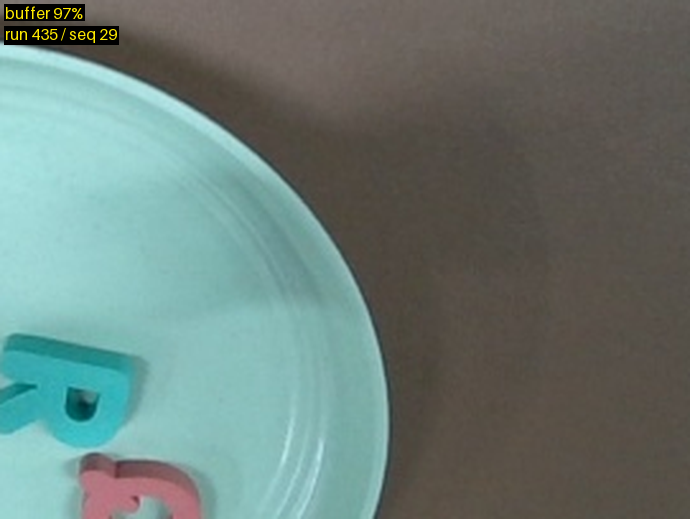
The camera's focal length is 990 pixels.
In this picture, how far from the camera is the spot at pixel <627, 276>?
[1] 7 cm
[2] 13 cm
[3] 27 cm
3
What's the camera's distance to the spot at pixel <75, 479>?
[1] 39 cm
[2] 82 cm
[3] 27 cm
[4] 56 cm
3
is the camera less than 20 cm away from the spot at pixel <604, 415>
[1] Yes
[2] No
2
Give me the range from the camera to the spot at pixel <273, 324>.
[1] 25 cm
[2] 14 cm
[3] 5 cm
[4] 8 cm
1
